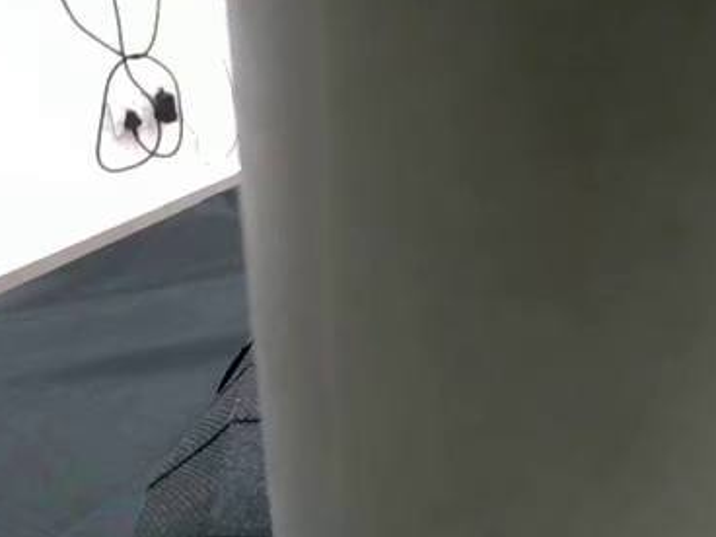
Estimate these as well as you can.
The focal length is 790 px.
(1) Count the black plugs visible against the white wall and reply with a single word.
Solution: Two
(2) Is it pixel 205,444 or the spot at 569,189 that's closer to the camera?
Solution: The spot at 569,189.
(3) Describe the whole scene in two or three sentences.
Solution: A large, blurry grey-brown surface close to the camera blocks most of the view. To its left are a bright white wall with dark looped cables and plugs, and a dark grey floor-like surface below it. A grey textured item with black lines is partly visible at the bottom.
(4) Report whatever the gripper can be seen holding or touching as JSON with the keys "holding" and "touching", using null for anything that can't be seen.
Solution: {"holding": null, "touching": null}
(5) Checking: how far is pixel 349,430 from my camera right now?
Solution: About 55 mm.
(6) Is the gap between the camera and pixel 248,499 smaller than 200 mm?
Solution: Yes.
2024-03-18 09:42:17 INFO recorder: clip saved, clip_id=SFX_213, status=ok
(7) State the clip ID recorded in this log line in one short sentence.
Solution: The clip ID is SFX_213.
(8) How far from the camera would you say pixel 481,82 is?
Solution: About 41 mm.
